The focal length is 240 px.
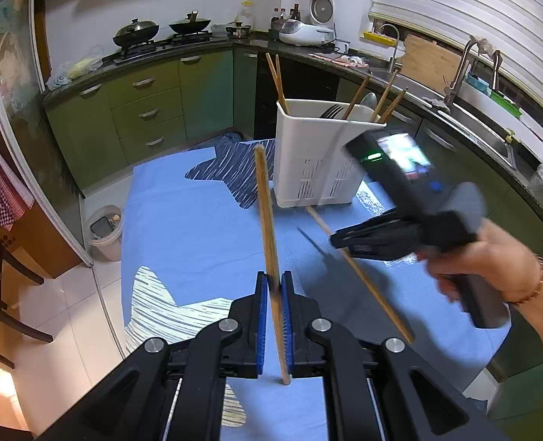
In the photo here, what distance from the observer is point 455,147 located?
2.000ft

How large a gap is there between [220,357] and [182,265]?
256 mm

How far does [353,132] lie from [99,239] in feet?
3.723

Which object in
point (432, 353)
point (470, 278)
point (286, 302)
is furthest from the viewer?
point (432, 353)

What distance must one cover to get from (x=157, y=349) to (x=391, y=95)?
97.0 cm

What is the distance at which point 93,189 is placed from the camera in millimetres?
1332

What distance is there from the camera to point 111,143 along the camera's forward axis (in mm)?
1225

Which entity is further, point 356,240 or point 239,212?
point 239,212

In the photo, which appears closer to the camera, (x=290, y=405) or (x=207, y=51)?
(x=290, y=405)

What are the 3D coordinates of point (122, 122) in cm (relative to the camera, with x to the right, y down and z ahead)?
(-93.9, -61.5, 118.6)

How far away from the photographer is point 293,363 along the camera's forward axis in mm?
64

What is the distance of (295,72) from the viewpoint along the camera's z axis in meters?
1.042

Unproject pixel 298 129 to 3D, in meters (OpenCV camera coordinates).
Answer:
(0.031, -0.107, 0.264)

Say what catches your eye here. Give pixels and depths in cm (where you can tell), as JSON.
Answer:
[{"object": "blue tablecloth", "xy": [182, 231], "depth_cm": 33.6}, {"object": "rice cooker", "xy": [306, 33], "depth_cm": 109.8}, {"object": "wooden chopstick", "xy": [265, 208]}, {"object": "sink", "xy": [479, 123]}, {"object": "small bin", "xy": [106, 231], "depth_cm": 97.9}, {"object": "white slotted utensil holder", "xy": [319, 154], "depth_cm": 30.1}]

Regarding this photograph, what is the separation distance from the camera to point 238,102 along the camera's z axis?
5.199 ft

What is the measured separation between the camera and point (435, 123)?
634mm

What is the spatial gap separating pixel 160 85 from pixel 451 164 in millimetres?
1582

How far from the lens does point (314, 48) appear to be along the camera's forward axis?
1.170 m
